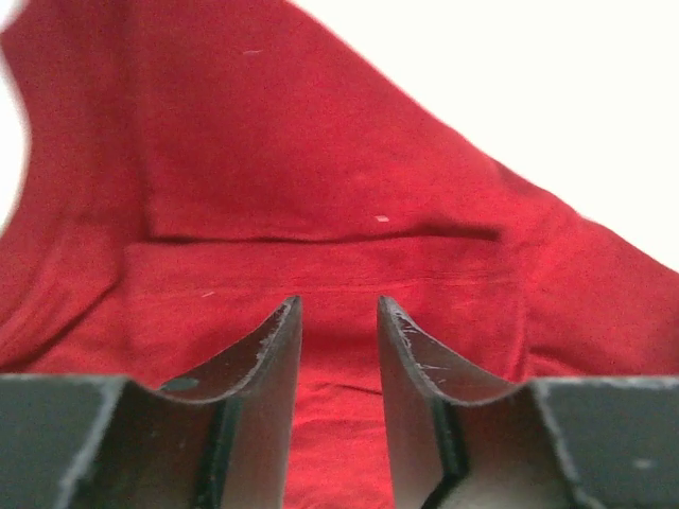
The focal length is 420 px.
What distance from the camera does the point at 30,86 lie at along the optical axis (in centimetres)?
14.5

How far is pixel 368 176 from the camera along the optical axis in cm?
19.4

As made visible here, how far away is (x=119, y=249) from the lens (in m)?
0.173

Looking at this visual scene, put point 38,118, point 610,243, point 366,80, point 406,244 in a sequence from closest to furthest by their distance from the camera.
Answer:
point 38,118 → point 366,80 → point 406,244 → point 610,243

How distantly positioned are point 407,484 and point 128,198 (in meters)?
0.150

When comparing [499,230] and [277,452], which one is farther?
[499,230]

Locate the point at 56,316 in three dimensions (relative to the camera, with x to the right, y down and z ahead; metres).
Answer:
(-0.121, 0.025, 0.173)

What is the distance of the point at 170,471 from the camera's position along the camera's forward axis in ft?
0.148

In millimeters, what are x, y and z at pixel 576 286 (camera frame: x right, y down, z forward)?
(147, 18, 259)

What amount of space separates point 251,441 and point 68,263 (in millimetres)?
142

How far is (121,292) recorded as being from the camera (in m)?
0.178

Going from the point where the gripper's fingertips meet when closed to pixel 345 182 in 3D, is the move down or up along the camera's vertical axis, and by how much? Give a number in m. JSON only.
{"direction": "up", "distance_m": 0.052}

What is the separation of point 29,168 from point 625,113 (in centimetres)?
29.3

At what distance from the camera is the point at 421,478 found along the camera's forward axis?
2.80 inches

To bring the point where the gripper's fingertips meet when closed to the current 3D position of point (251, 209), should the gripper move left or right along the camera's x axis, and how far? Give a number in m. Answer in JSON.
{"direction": "left", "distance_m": 0.039}

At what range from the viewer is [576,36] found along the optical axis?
20.8 cm

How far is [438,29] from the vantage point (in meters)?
0.186

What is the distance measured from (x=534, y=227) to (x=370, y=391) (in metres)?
0.131

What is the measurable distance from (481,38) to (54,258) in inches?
8.31

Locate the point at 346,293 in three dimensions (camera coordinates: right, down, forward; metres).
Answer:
(0.002, 0.018, 0.210)

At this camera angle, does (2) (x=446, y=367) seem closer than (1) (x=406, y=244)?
Yes

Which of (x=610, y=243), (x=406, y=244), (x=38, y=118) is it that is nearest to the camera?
(x=38, y=118)

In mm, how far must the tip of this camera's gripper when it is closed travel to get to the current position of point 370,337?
81

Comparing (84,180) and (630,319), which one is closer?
(84,180)

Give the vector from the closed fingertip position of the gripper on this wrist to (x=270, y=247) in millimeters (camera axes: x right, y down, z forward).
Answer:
(-32, -22, 42)

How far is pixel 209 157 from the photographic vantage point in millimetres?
173
